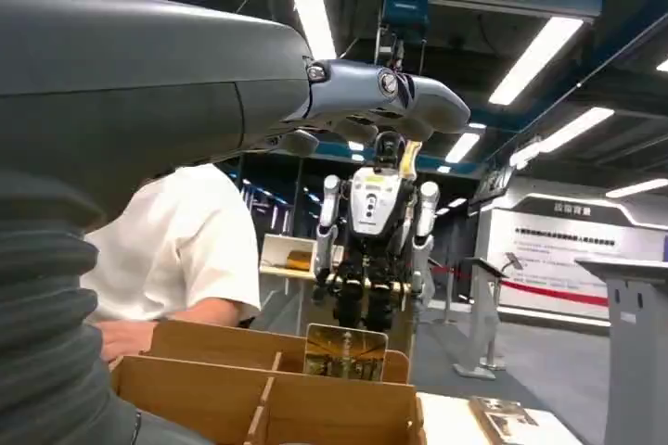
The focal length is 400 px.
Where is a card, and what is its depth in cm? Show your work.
Position in the image: (345, 352)
Opposite edges: (305, 348), (384, 358)
Apparent size = √((384 − 305)² + (358 − 348)²) = 80 px
True size ≈ 5.3 cm
Distance = focal length × true size ÷ apparent size = 400 × 5.3 ÷ 80 = 26.5 cm
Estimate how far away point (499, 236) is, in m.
4.55
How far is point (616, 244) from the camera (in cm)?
420.4
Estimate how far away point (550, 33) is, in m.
2.09
